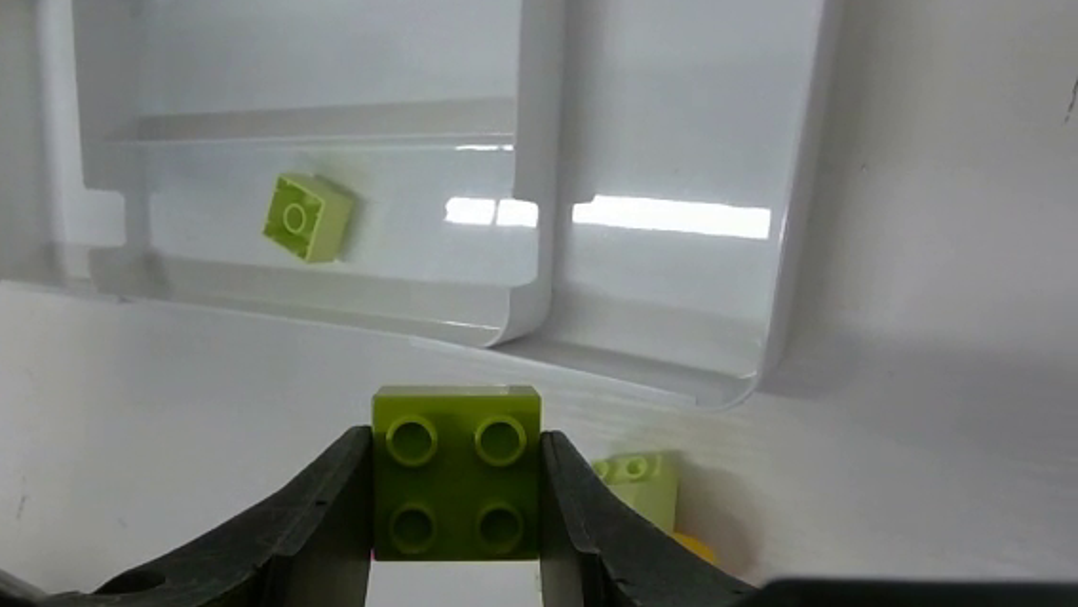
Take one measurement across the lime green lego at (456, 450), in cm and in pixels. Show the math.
Real size ~ 3.2 cm
Edge pixels: (456, 389), (456, 560)
Size in the image = 560 - 389 = 171 px
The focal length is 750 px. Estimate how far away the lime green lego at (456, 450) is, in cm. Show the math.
Distance from the camera = focal length * real size / size in the image = 750 * 3.2 / 171 = 14.0 cm
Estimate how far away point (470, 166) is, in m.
0.32
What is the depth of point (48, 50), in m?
0.46
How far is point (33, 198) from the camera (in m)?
0.47
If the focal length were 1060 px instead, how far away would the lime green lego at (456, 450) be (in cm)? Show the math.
Distance from the camera = focal length * real size / size in the image = 1060 * 3.2 / 171 = 19.8 cm
